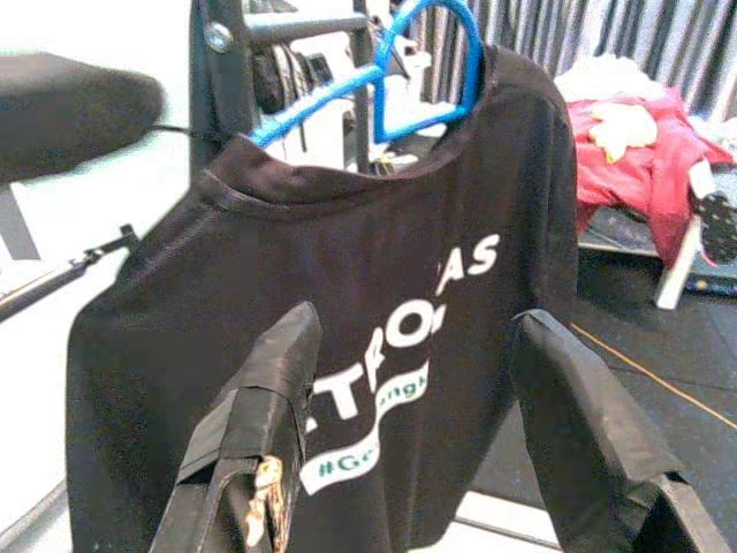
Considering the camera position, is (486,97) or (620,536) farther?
(486,97)

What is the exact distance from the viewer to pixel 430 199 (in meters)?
0.276

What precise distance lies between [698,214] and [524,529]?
2.670 feet

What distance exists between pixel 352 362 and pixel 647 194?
108.9 cm

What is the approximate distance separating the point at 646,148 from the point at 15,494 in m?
1.457

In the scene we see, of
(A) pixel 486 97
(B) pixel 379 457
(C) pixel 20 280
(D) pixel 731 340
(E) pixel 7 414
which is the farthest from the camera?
(D) pixel 731 340

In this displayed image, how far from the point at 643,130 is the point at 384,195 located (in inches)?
50.78

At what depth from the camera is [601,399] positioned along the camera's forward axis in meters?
0.073

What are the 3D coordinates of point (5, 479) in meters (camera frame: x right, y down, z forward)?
(-0.425, 0.249, 0.538)

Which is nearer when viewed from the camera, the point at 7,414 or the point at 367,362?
the point at 367,362

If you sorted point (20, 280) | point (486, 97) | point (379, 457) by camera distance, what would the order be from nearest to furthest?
point (486, 97)
point (379, 457)
point (20, 280)

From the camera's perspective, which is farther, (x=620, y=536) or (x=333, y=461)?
(x=333, y=461)

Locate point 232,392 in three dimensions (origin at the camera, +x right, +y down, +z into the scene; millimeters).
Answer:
(-22, 20, 74)

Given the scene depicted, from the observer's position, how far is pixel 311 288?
23.4 cm

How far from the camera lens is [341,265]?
9.45 inches

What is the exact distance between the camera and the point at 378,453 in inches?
14.73

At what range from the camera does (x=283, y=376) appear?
7.7 centimetres

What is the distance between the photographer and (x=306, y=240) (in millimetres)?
217

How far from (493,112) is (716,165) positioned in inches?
50.03

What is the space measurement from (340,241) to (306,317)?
13.4 centimetres

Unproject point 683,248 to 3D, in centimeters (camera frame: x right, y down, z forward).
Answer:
(80.7, -4.8, 118.3)

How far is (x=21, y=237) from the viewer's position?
3.259 ft

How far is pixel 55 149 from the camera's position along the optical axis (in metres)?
0.125
